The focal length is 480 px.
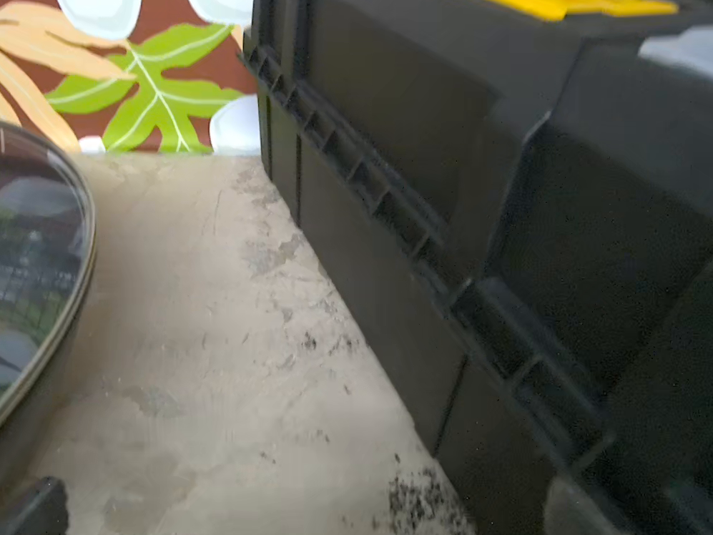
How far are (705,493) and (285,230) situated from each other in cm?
29.2

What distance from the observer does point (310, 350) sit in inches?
11.29

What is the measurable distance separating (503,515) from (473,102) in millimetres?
142

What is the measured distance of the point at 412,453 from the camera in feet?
0.817

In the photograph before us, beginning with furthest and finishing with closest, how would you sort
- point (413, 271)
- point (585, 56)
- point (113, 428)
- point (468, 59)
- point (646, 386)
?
point (113, 428)
point (413, 271)
point (468, 59)
point (585, 56)
point (646, 386)

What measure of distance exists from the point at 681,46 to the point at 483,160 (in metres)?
0.058

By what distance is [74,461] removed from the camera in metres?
0.218

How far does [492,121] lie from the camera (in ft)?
0.491

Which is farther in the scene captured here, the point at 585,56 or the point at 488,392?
the point at 488,392

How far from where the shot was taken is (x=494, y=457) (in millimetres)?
190

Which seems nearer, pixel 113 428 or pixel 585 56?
pixel 585 56

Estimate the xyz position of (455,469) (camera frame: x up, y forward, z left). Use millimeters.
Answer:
(-82, 226, -42)

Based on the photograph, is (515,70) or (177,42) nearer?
(515,70)

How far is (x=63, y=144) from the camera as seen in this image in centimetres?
45.3

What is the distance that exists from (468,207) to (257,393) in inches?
6.08

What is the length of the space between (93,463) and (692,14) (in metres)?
0.300

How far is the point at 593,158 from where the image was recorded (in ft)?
0.426

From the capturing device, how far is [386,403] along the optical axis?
268 mm

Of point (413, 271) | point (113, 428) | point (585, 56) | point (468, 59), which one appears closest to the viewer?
point (585, 56)

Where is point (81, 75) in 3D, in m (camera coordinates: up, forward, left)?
(0.170, 0.418, 0.262)

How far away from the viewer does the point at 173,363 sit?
0.266m

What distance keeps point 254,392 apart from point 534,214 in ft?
0.567

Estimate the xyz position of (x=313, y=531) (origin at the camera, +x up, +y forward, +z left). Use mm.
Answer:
(-105, 215, 20)
